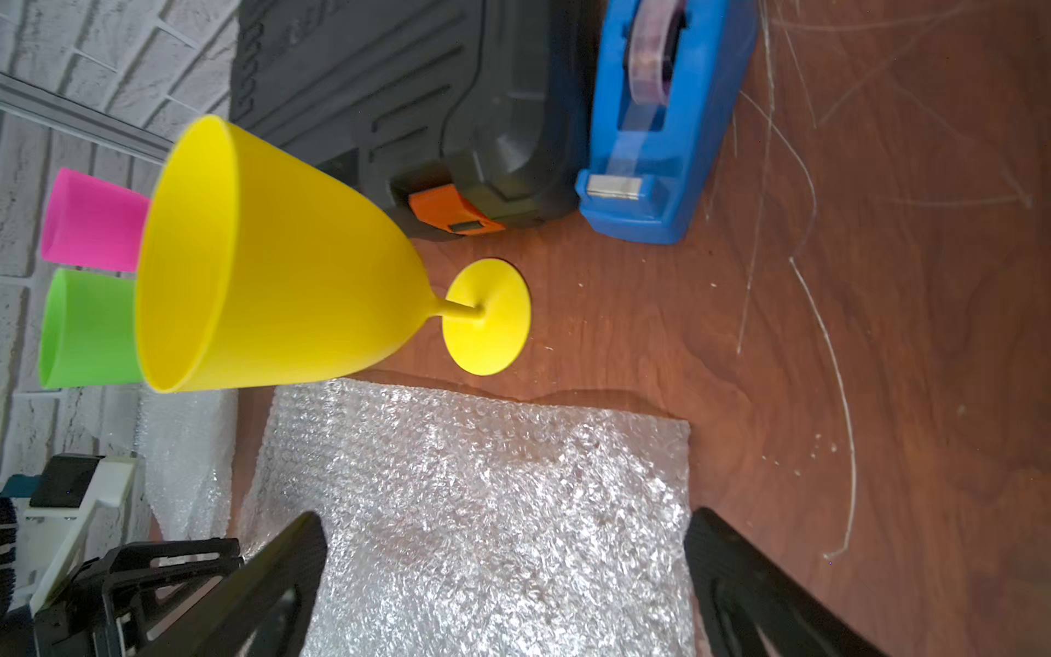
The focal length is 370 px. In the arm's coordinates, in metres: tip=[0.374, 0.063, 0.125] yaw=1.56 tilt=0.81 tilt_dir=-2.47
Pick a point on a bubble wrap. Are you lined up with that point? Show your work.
Bubble wrap: at (505, 516)
Going straight down, the gripper lands at: (636, 457)
Offset right in the picture ~ -0.083 m
Offset up in the picture ~ -0.043 m
Picture right, in the arm's axes = (cos(yaw), sin(yaw)) = (cos(1.56), sin(1.56)) = (0.011, 1.000)
Picture up, in the arm's axes = (-sin(yaw), cos(yaw)) = (-1.000, 0.011)
Move = offset right * picture right + offset up * picture up = -0.083 * (0.011, 1.000) + (-0.043) * (-1.000, 0.011) = (0.042, -0.083) m
New position = tip + move = (0.374, 0.063) + (0.042, -0.083) = (0.416, -0.020) m
Length of the move = sqrt(0.042**2 + (-0.083)**2) = 0.093 m
Lined up (within 0.02 m)? 0.093 >= 0.02, so no
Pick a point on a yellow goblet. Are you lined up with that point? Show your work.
Yellow goblet: at (286, 288)
Going straight down, the gripper lands at: (636, 457)
Offset right in the picture ~ -0.056 m
Offset up in the picture ~ 0.060 m
Picture right, in the arm's axes = (cos(yaw), sin(yaw)) = (cos(1.56), sin(1.56)) = (0.011, 1.000)
Picture up, in the arm's axes = (-sin(yaw), cos(yaw)) = (-1.000, 0.011)
Move = offset right * picture right + offset up * picture up = -0.056 * (0.011, 1.000) + 0.060 * (-1.000, 0.011) = (-0.061, -0.055) m
New position = tip + move = (0.374, 0.063) + (-0.061, -0.055) = (0.313, 0.008) m
Length of the move = sqrt((-0.061)**2 + (-0.055)**2) = 0.082 m
Lined up (within 0.02 m)? 0.082 >= 0.02, so no
